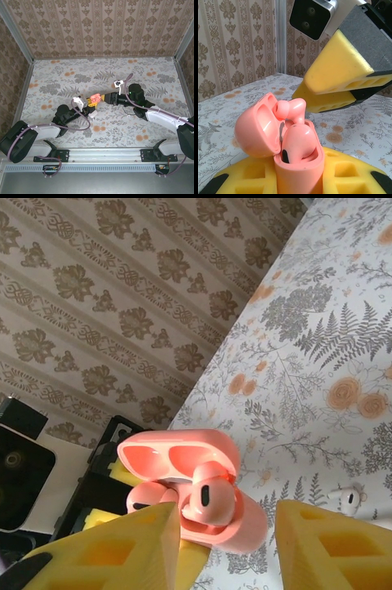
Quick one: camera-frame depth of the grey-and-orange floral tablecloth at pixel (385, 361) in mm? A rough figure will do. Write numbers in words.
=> three hundred eleven millimetres
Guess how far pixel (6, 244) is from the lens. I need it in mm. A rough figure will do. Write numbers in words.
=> five hundred seventy-two millimetres
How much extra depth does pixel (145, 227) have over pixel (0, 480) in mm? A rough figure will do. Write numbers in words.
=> four hundred seventy-four millimetres
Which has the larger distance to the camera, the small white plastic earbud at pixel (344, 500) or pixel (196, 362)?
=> pixel (196, 362)
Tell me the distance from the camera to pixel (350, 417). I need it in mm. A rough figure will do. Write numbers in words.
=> three hundred sixteen millimetres
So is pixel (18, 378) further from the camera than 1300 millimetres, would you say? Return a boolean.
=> false
